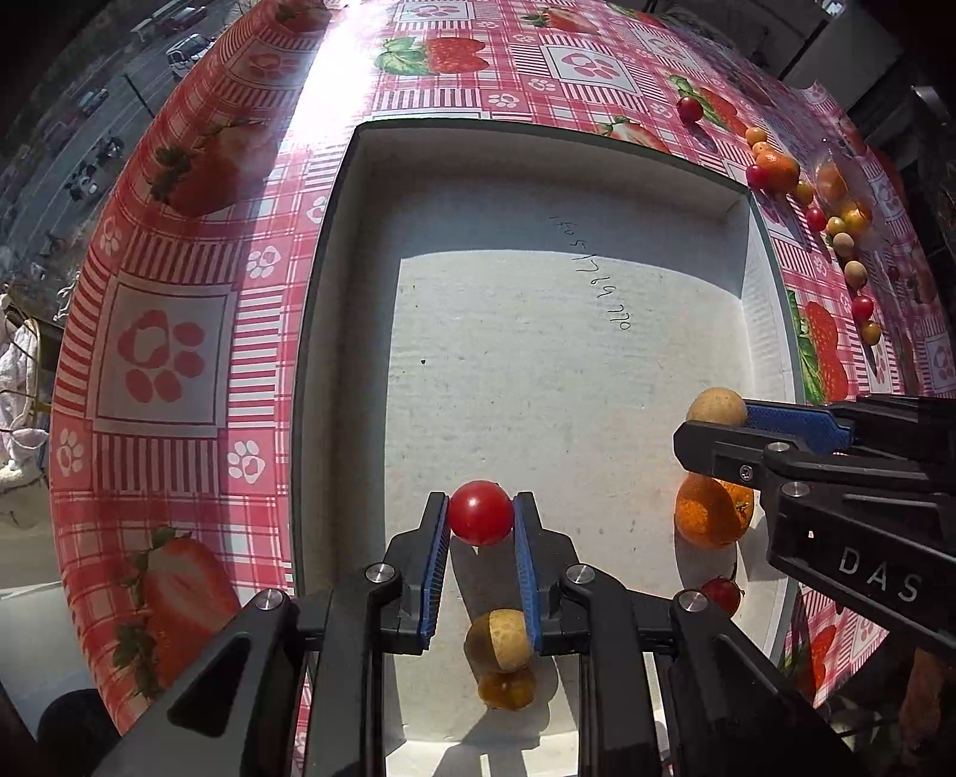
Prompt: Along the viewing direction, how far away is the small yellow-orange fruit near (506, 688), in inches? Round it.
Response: It's 4 in away.

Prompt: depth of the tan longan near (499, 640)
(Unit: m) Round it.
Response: About 0.11 m.

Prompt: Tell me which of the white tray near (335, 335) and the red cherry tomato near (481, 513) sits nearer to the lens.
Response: The red cherry tomato is the nearer one.

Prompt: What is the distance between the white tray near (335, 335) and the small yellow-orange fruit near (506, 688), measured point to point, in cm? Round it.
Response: It's about 15 cm.

